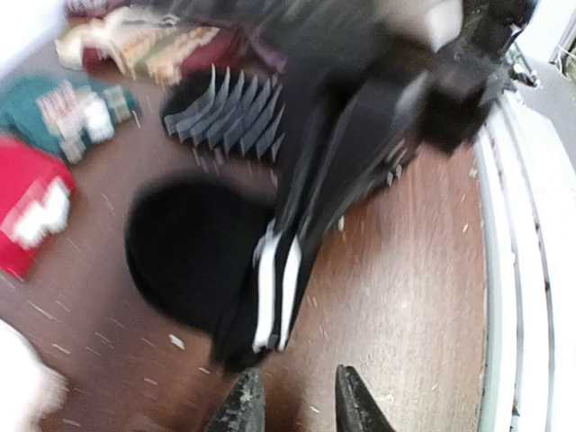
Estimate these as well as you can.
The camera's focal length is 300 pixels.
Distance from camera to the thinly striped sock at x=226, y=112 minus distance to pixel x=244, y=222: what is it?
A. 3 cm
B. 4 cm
B
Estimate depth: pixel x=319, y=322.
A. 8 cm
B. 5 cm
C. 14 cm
C
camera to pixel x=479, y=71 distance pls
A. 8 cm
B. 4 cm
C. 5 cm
A
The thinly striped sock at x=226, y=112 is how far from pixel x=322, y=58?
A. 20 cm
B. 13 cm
B
